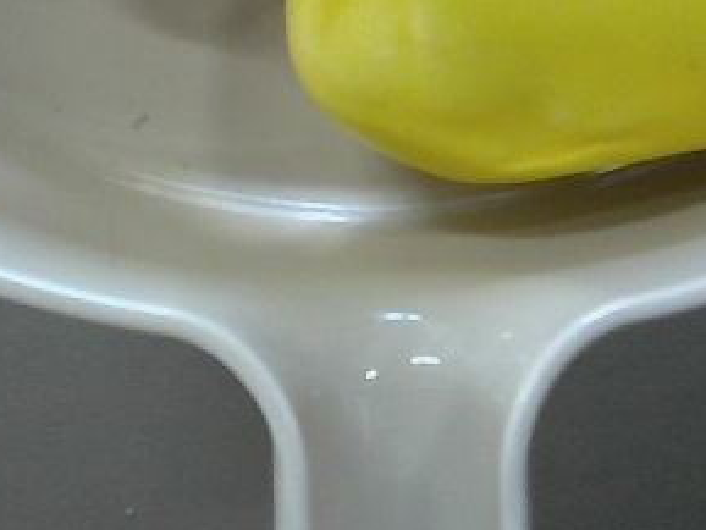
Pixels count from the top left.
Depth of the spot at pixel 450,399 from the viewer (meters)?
roughly 0.138 metres
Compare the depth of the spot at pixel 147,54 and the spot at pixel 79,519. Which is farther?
the spot at pixel 79,519
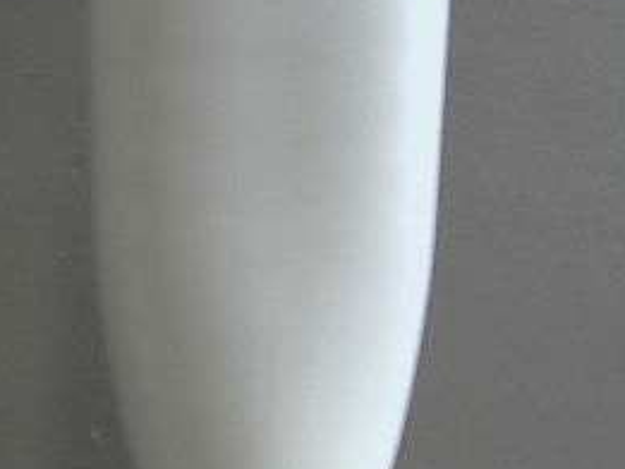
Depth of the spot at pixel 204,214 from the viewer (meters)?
roughly 0.131 metres
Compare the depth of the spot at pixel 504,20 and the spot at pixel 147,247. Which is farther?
the spot at pixel 504,20
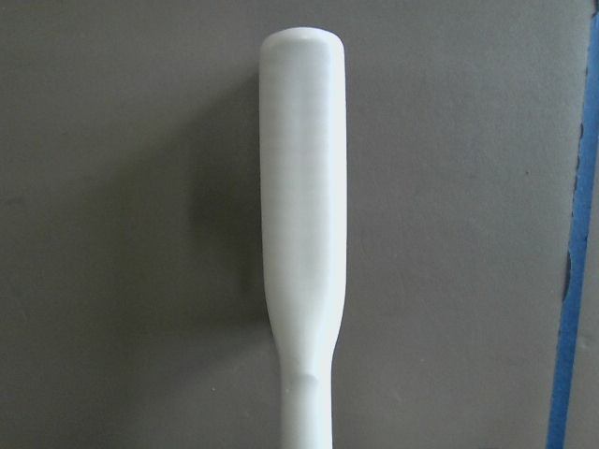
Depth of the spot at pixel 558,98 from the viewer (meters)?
roughly 0.244 metres
